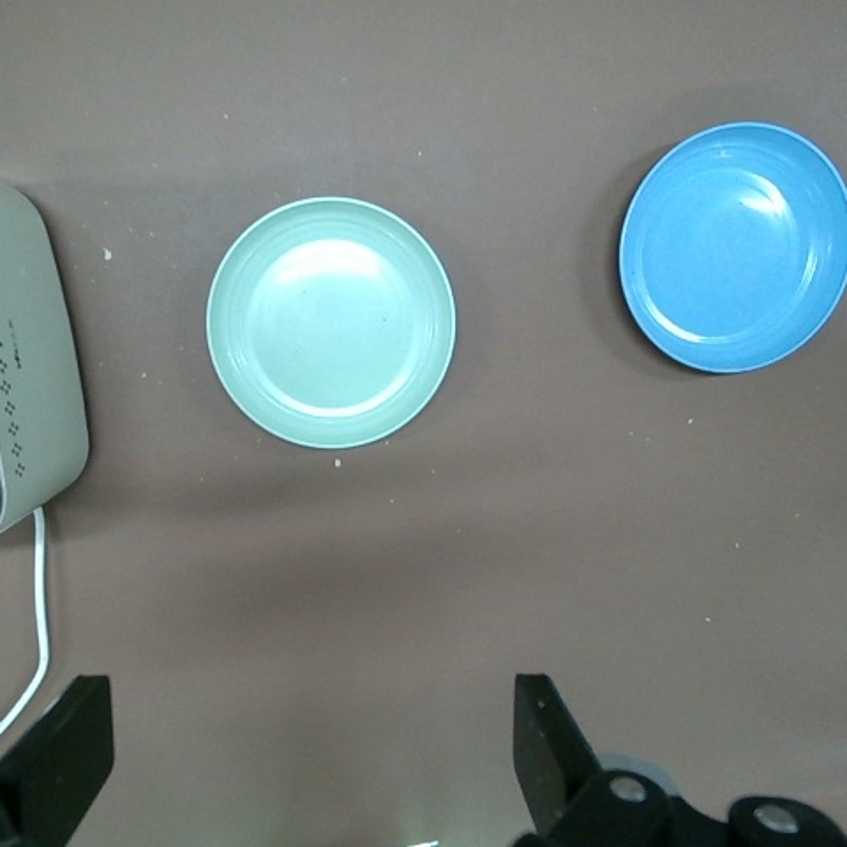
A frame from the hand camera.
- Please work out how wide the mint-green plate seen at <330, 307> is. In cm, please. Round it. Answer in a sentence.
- The true width of the mint-green plate seen at <330, 307> is 20 centimetres.
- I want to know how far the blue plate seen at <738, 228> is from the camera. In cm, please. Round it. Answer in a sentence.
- The range from the camera to the blue plate seen at <738, 228> is 57 centimetres.
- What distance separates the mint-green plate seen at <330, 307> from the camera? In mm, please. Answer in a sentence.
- From where the picture was taken, the mint-green plate seen at <330, 307> is about 564 millimetres away.
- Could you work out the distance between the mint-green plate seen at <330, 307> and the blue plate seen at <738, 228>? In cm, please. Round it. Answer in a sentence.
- Measured point to point, the mint-green plate seen at <330, 307> and the blue plate seen at <738, 228> are 35 centimetres apart.
